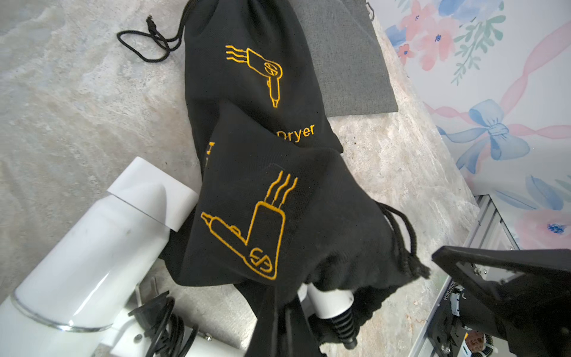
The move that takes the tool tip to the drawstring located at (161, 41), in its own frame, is 15 cm to the left, 12 cm up and 24 cm forward.
